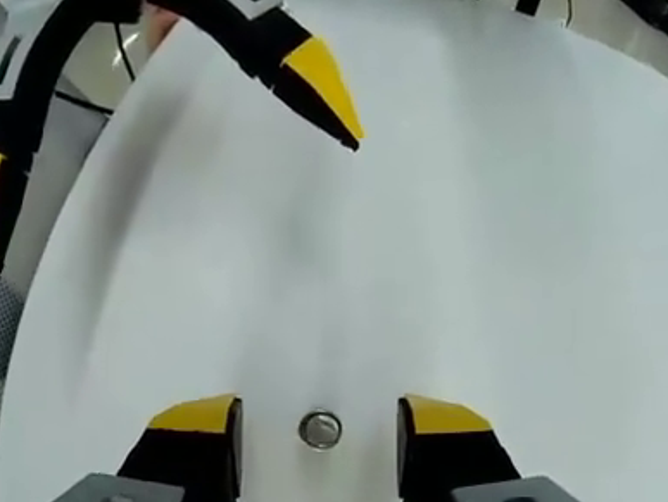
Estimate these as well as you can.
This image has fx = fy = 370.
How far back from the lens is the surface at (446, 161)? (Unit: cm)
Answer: about 23.9 centimeters
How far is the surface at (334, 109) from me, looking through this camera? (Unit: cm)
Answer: about 13.6 centimeters
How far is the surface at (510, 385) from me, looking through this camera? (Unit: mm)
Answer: about 175 millimeters
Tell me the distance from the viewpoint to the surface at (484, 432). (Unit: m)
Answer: about 0.081 meters
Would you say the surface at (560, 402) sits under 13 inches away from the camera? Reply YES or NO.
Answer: YES
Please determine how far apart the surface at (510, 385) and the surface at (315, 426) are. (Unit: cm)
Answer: about 10.7 centimeters
